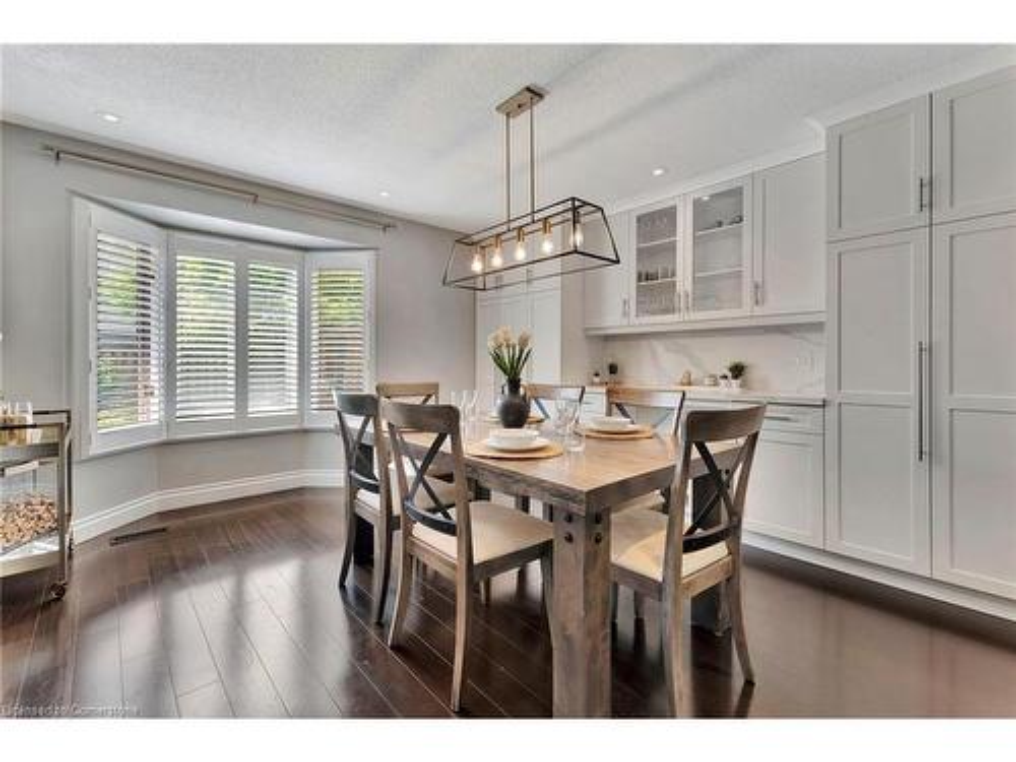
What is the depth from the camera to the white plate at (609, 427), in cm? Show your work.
Opposite edges: (586, 426), (638, 427)
Real span across the view: about 24.9 cm
Apparent span = sqrt((638 - 586)^2 + (427 - 426)^2) = 52 px
Focal length: about 460 px
Distance from the camera = focal length * real span / apparent span = 460 * 24.9 / 52 = 220.3 cm
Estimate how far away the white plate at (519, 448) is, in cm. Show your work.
Opposite edges: (485, 447), (550, 445)
Real span across the view: about 24.4 cm
Apparent span = sqrt((550 - 485)^2 + (447 - 445)^2) = 65 px
Distance from the camera = focal length * real span / apparent span = 460 * 24.4 / 65 = 172.7 cm
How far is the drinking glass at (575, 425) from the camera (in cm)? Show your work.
Opposite edges: (573, 404), (576, 452)
Real span across the view: about 19.9 cm
Apparent span = sqrt((576 - 573)^2 + (452 - 404)^2) = 48 px
Distance from the camera = focal length * real span / apparent span = 460 * 19.9 / 48 = 190.7 cm
